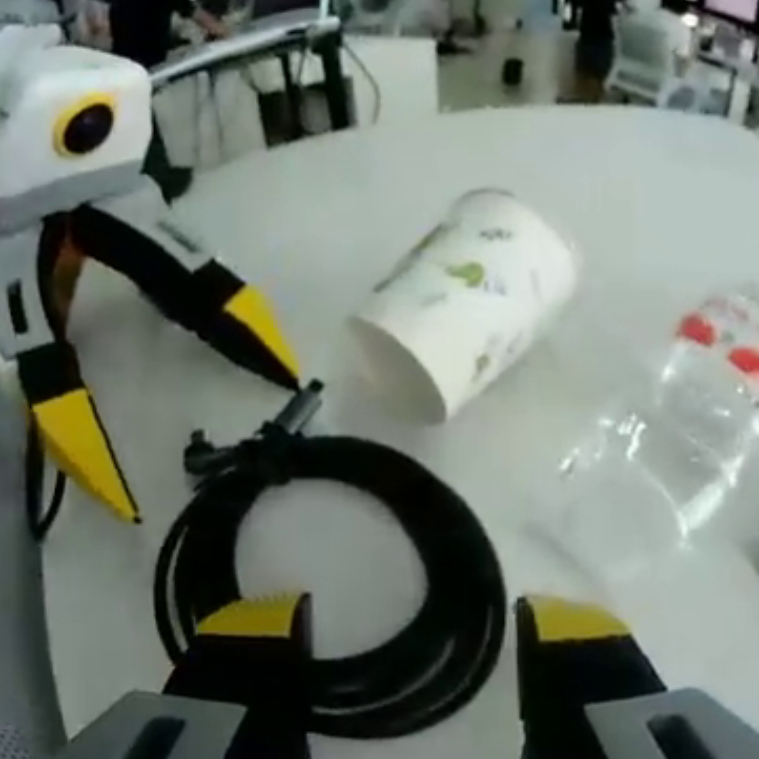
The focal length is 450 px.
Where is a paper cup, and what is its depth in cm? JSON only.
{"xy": [480, 286], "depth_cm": 14.8}
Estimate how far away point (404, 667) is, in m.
0.11
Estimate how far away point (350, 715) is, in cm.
10.4
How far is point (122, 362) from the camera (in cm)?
21.5
